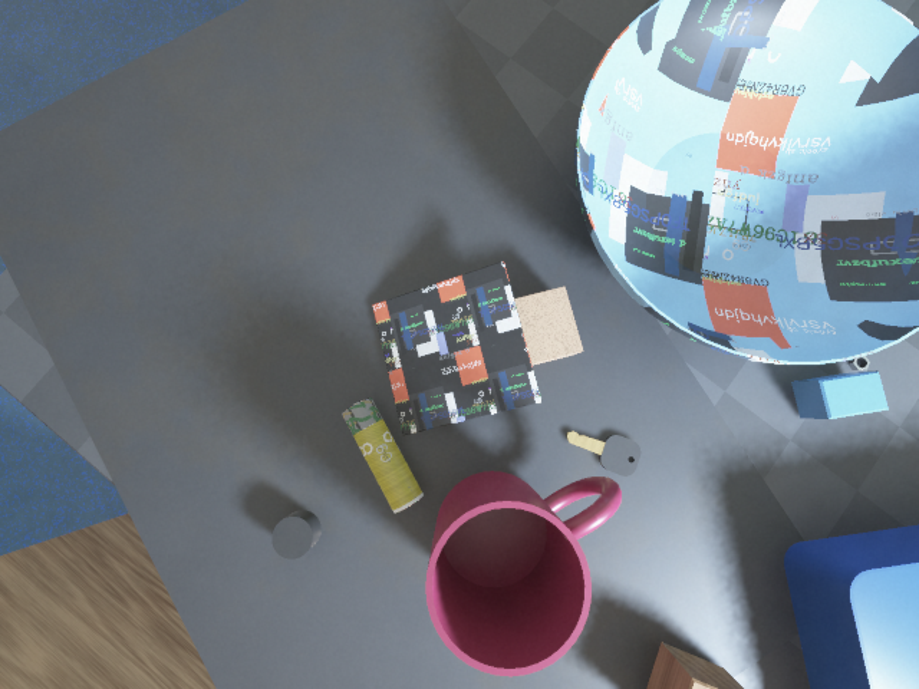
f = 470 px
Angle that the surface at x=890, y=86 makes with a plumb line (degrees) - 33 degrees
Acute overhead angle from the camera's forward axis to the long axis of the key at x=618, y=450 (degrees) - 69 degrees
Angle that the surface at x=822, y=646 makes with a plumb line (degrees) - 0 degrees
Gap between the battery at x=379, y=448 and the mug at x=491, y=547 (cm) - 1.3 centimetres
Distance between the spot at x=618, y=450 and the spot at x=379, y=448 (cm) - 15.2 centimetres
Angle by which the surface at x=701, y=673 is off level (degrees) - 90 degrees
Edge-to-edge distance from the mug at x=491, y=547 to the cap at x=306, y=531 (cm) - 7.3 centimetres
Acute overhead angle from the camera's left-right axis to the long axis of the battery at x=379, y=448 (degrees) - 60 degrees
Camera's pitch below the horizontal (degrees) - 83 degrees
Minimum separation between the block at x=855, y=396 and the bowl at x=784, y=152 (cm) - 2.6 centimetres
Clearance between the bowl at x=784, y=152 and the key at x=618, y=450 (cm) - 7.7 centimetres
